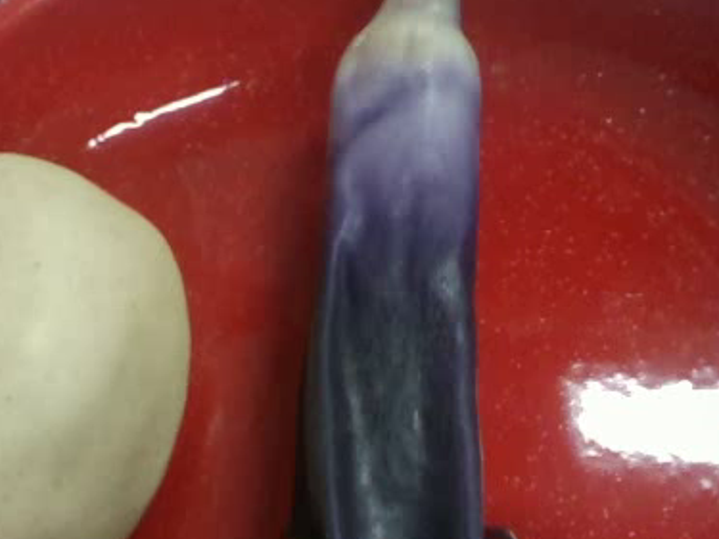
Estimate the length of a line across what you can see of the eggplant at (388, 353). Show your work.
Actual span ≈ 2.7 cm
Opposite edges: (310, 356), (475, 351)
Span in the image = √((475 − 310)² + (356 − 351)²) = 165 px
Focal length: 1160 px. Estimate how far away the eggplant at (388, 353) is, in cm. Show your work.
Depth = focal length × actual span / span in the image = 1160 × 2.7 / 165 = 19.0 cm
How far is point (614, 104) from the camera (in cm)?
24.6
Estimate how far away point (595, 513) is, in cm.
22.6
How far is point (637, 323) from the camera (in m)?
0.237
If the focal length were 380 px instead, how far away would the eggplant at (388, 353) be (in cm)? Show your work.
Depth = focal length × actual span / span in the image = 380 × 2.7 / 165 = 6.2 cm
